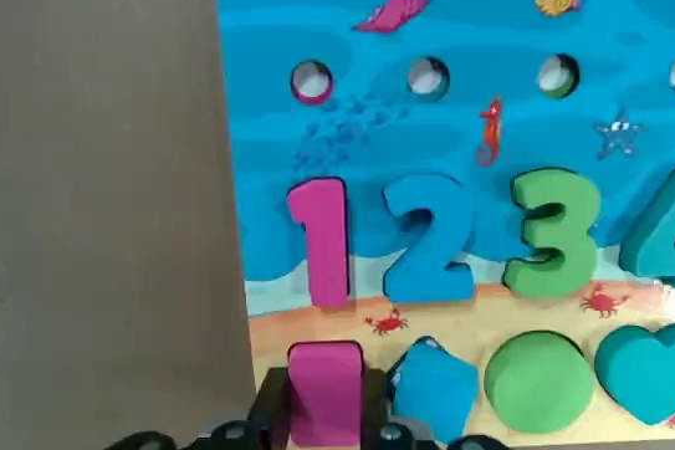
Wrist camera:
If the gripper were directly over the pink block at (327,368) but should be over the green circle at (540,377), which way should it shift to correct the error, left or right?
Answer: Right.
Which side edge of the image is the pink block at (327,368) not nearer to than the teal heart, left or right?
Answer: Right.
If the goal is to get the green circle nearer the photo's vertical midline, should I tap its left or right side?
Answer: Right.
